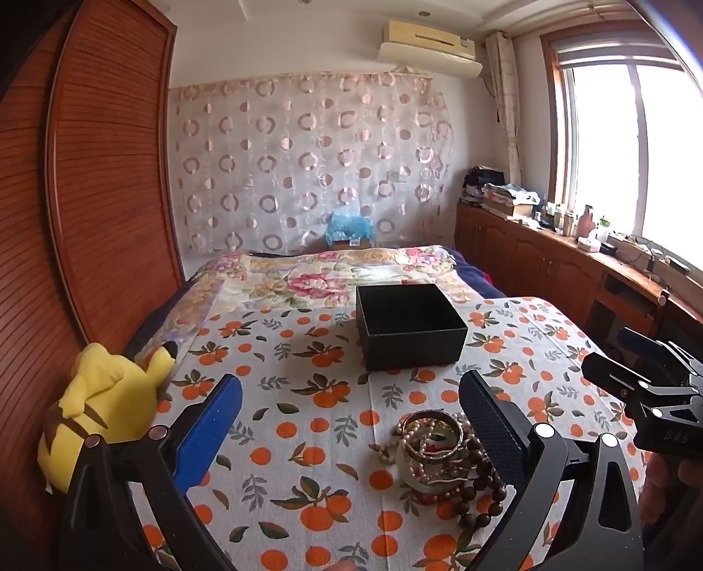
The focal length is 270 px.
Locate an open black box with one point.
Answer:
(411,325)

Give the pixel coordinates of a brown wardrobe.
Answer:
(110, 198)

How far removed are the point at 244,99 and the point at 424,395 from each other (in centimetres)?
225.1

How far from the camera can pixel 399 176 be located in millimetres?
2017

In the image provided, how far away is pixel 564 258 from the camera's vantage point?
1.14 meters

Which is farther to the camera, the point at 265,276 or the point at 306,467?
the point at 265,276

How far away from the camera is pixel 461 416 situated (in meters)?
0.25

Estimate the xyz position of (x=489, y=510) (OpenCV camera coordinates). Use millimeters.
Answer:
(115, 176, 151)

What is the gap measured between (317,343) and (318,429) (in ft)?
0.48

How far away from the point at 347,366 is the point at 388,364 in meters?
0.05

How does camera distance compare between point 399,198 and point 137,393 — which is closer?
point 137,393

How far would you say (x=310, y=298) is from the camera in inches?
42.90

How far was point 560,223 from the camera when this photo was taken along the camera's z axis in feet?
4.50

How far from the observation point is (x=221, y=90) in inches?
57.23

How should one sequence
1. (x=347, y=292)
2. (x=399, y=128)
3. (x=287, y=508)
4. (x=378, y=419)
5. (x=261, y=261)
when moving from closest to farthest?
1. (x=287, y=508)
2. (x=378, y=419)
3. (x=347, y=292)
4. (x=261, y=261)
5. (x=399, y=128)

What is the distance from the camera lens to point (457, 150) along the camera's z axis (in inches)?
77.19

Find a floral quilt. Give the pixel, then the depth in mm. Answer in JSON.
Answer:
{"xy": [330, 272], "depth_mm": 1332}

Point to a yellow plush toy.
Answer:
[101, 413]

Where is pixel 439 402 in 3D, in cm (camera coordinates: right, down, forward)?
(10.0, 11.7, 28.0)

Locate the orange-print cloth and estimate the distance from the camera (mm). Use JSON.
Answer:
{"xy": [308, 417], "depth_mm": 265}

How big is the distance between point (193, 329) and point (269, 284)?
0.50 metres

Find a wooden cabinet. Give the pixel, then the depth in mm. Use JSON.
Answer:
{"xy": [549, 264], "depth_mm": 1257}

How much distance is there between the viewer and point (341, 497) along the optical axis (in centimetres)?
18.5
